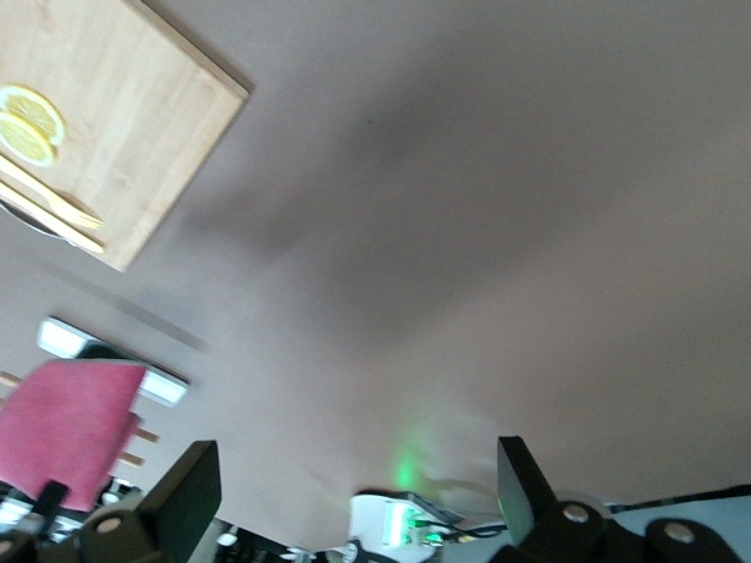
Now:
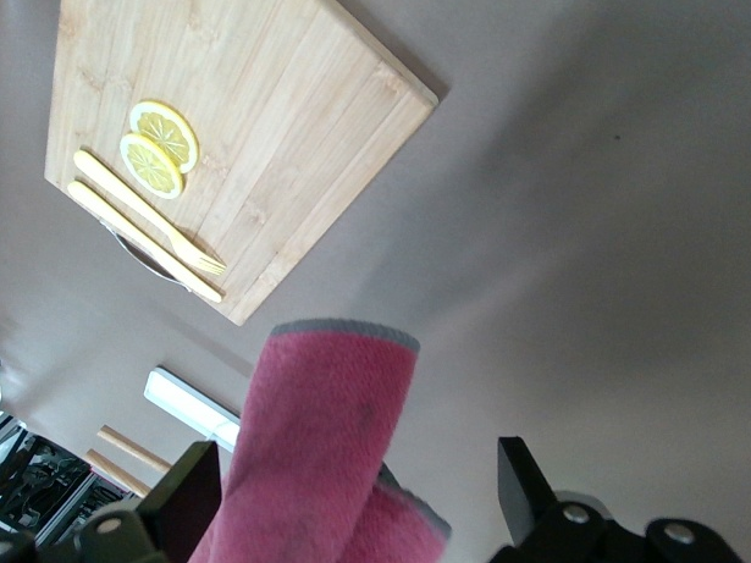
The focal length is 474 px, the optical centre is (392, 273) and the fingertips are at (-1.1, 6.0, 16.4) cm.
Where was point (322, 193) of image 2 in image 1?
[173, 162]
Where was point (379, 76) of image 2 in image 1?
[200, 77]
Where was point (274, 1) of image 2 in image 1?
[112, 19]
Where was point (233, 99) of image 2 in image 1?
[90, 88]
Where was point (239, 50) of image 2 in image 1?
[89, 51]
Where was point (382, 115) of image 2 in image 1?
[208, 105]
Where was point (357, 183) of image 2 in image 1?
[198, 155]
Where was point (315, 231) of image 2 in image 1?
[173, 191]
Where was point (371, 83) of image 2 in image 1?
[196, 82]
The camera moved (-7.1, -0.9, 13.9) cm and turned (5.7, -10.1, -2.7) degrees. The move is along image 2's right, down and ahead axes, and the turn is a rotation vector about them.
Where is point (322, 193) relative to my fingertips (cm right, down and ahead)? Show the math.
In image 1: (173, 162)
Lens distortion: small
With the camera's turn undone = (173, 162) rotated by (-5.7, 10.1, 2.7) degrees = (274, 209)
Shift in x = 274 - 322 = -48 px
Pixels from centre = 274 - 392 = -118 px
Depth = (focal length × move right - pixels from centre × move ahead) / shift = (474 × (-7.1) - (-118) × 13.9) / (-48) = (-3365.4 - (-1640.2)) / (-48) = -1725.2 / (-48) = 35.9 cm
Right of the camera = (x - centre x) × depth / focal length = (322 - 392) × 35.9 / 474 = -5.3 cm
Down from the camera = (y - centre y) × depth / focal length = (193 - 273) × 35.9 / 474 = -6.1 cm
Offset = (right, down, depth) - fingertips = (-5.3, -6.1, 35.9) - (-1.1, 6.0, 16.4) = (-4.2, -12.1, 19.5) cm
Would closing now pinch that exact spot? no
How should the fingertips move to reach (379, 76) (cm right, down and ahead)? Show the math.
In image 1: (200, 77)
Lens distortion: small
With the camera's turn undone = (200, 77) rotated by (-5.7, 10.1, 2.7) degrees = (304, 132)
Shift in x = 304 - 379 = -75 px
Pixels from centre = 304 - 392 = -88 px
Depth = (focal length × move right - pixels from centre × move ahead) / shift = (474 × (-7.1) - (-88) × 13.9) / (-75) = (-3365.4 - (-1223.2)) / (-75) = -2142.2 / (-75) = 28.6 cm
Right of the camera = (x - centre x) × depth / focal length = (379 - 392) × 28.6 / 474 = -0.8 cm
Down from the camera = (y - centre y) × depth / focal length = (76 - 273) × 28.6 / 474 = -11.9 cm
Offset = (right, down, depth) - fingertips = (-0.8, -11.9, 28.6) - (-1.1, 6.0, 16.4) = (0.3, -17.9, 12.2) cm
Would closing now pinch that exact spot? no
